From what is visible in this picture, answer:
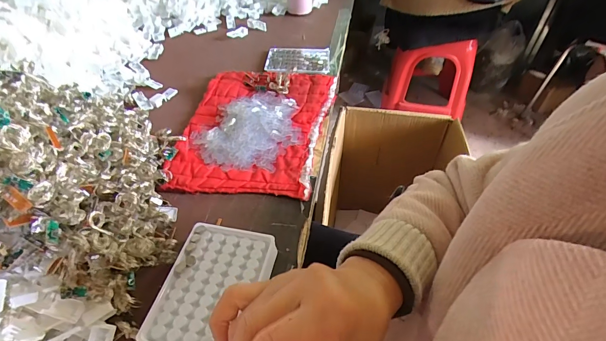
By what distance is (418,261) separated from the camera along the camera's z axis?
26.7cm

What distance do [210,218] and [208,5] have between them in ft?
2.176

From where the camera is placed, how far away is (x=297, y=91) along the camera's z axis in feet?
2.014

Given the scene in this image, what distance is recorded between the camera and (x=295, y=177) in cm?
46.3

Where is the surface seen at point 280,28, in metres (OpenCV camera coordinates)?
(-0.058, -0.368, 0.858)

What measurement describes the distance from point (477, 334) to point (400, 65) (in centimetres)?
140.4

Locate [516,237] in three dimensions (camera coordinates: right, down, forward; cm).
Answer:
(13.8, 4.3, 21.4)

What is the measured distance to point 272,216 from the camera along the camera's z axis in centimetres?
42.1

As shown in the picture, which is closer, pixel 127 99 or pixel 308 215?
pixel 308 215

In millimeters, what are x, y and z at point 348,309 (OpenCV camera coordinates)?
(25, 78, 185)

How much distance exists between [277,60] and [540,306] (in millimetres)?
633

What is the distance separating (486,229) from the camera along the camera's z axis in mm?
224

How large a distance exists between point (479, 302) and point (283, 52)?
0.630 m

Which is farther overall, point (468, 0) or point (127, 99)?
point (468, 0)

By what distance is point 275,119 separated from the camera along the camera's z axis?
0.542 meters

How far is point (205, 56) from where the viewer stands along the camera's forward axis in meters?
0.764

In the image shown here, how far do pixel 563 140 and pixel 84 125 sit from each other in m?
0.458

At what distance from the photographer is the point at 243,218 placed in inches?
16.80

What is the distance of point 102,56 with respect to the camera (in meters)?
0.657

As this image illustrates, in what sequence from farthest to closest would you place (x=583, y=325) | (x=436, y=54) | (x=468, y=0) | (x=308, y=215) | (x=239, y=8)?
(x=436, y=54) > (x=468, y=0) > (x=239, y=8) > (x=308, y=215) > (x=583, y=325)

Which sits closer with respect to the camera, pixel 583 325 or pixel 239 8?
pixel 583 325

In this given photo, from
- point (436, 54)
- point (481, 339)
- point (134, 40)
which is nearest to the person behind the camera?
point (481, 339)

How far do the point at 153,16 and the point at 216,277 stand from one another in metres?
0.738
